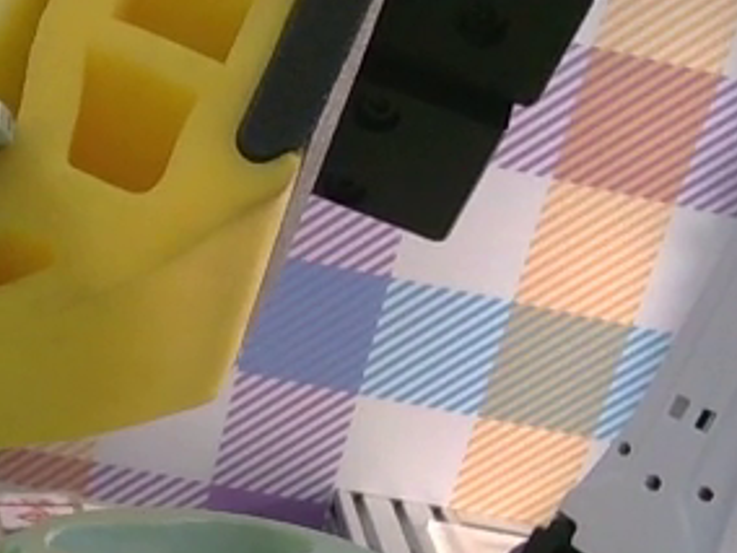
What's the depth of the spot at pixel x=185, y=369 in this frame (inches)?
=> roughly 3.5 inches
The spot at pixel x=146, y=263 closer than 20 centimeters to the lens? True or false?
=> true
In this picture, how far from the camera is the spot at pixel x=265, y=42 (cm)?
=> roughly 8.5 centimeters
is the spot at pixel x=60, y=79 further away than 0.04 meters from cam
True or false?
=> true
